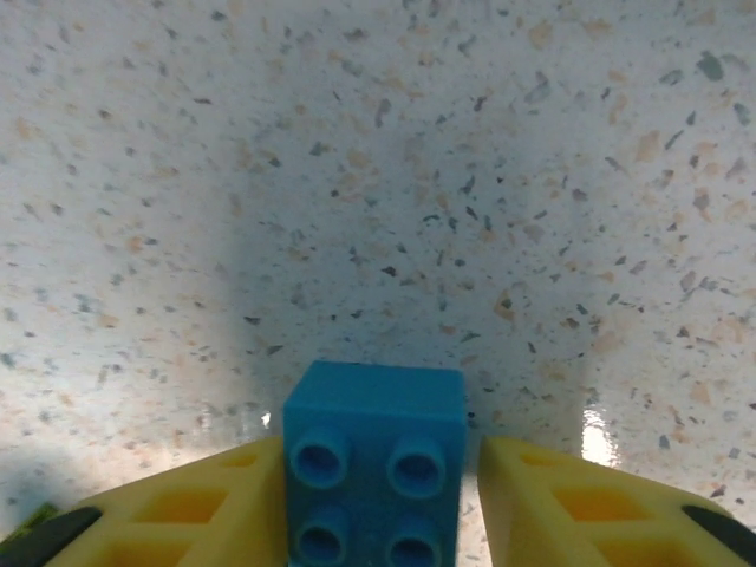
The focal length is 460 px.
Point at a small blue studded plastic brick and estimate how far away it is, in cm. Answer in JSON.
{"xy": [372, 474], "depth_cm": 7.9}
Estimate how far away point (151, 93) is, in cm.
8.9
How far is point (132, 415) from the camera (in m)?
0.107
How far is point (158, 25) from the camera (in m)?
0.085
